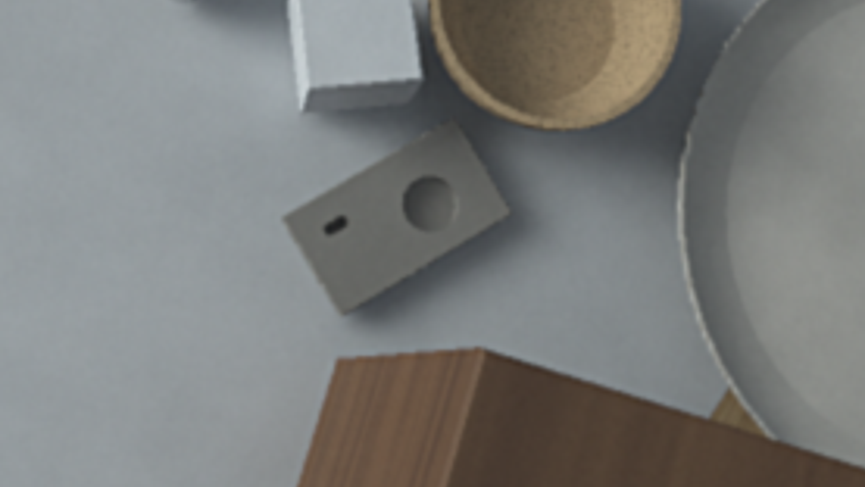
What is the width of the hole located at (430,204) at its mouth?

20 mm

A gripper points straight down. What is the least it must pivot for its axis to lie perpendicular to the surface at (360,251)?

0 degrees

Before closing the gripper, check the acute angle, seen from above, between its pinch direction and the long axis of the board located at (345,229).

30 degrees

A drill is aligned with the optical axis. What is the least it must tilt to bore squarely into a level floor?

11 degrees

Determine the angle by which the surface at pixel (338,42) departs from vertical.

90 degrees

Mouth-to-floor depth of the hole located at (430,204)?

5 mm

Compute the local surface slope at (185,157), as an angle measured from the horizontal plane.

0 degrees

